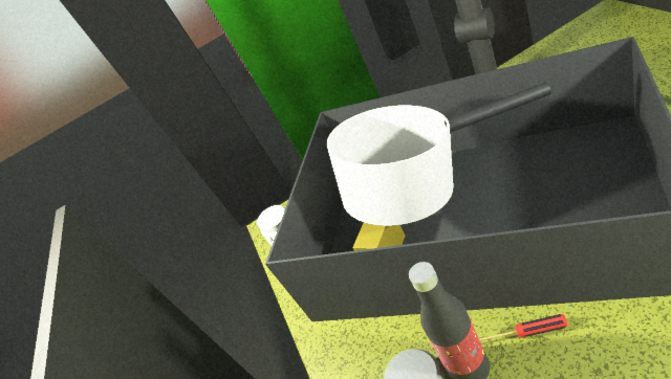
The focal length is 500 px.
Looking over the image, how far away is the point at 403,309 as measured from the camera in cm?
80.6

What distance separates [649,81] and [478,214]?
347 mm

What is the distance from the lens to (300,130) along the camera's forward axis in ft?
7.874

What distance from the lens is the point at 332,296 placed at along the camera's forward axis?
81.8 centimetres

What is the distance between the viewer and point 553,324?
681 mm

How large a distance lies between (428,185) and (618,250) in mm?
273

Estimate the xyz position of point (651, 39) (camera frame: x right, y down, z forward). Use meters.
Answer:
(0.695, -0.331, 1.049)

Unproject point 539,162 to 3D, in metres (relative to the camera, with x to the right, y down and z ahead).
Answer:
(0.389, -0.051, 0.926)

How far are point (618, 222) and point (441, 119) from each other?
327mm

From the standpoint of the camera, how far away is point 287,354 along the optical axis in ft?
6.102

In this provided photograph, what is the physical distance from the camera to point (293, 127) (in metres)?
2.378

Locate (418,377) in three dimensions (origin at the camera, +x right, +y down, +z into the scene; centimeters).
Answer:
(11.7, 26.2, 69.2)

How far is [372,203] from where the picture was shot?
0.772 metres

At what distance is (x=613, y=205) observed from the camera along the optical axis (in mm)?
790

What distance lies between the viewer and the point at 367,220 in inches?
31.55

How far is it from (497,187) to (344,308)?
1.198 ft

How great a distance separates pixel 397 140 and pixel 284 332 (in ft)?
4.093
